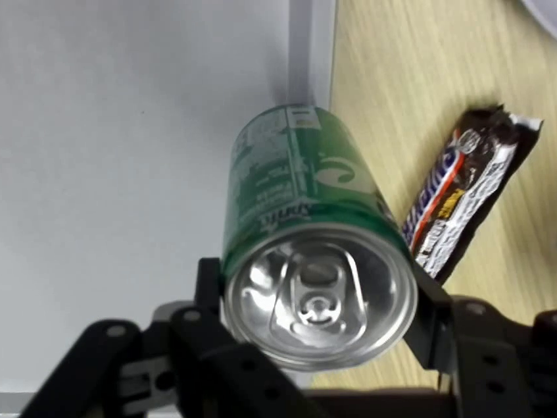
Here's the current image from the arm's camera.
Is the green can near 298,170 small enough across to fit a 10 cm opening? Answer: yes
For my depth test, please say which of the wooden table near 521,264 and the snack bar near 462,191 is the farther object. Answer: the wooden table
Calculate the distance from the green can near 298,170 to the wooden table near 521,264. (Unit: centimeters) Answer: 23.1 cm
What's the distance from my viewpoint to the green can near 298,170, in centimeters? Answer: 15.5 cm
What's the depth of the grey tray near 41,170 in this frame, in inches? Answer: 11.1 in
